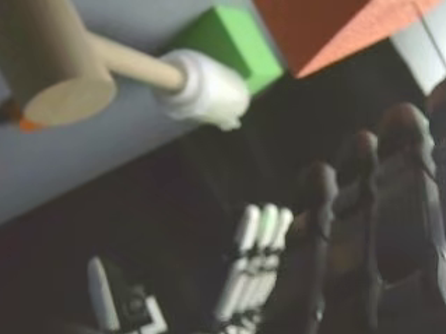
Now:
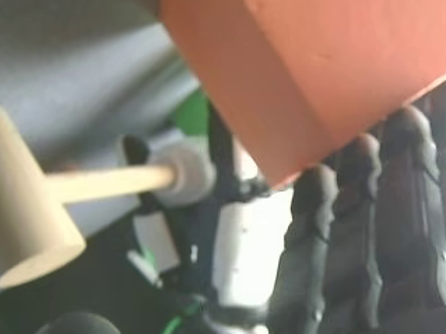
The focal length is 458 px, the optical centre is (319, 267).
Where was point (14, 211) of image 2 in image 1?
[54, 31]
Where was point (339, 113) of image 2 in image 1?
out of view
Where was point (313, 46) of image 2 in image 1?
out of view
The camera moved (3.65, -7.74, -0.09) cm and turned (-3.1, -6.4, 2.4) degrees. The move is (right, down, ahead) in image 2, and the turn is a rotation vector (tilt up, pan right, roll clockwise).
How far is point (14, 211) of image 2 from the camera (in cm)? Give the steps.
Same point in image 1: (54, 31)
Lens distortion: small
With the camera's turn undone = (54, 31) rotated by (3.1, 6.4, -2.4) degrees = (102, 24)
Shift in y = 24 − 211 = -187 px
Pixels from centre = 24 − 267 = -243 px
Depth = (focal length × move down − pixels from centre × move ahead) ÷ shift = (458 × (-7.74) − (-243) × (-0.09)) ÷ (-187) = (-3544.92 − 21.87) ÷ (-187) = -3566.79 ÷ (-187) = 19.1 cm
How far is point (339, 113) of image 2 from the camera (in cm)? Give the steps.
Same point in image 1: out of view, so can't triangulate
Depth by eye ≈ 15.9 cm
